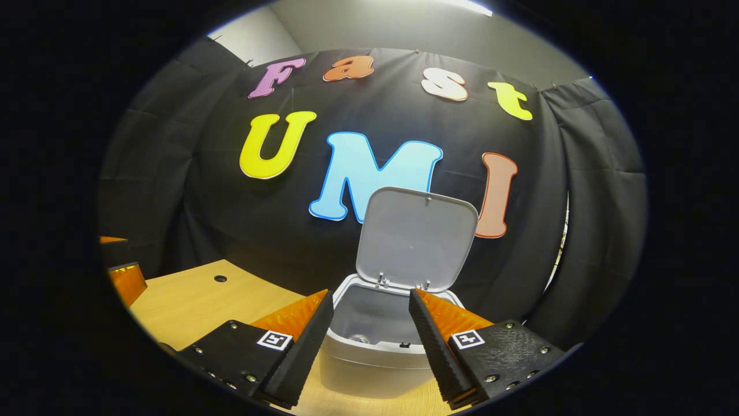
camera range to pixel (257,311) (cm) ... 39.1
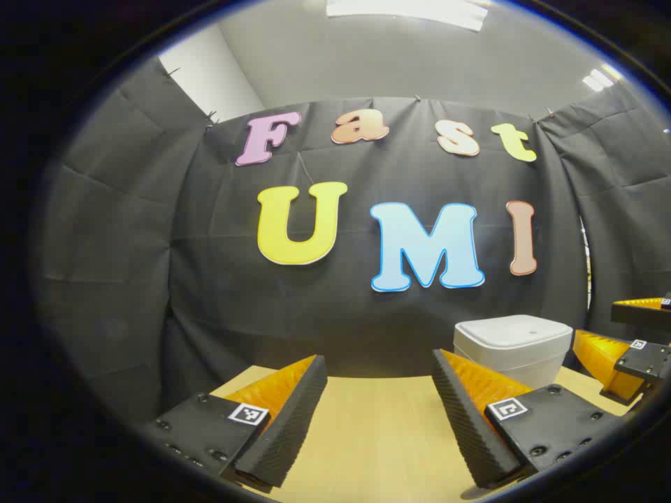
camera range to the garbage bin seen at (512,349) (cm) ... 26.3
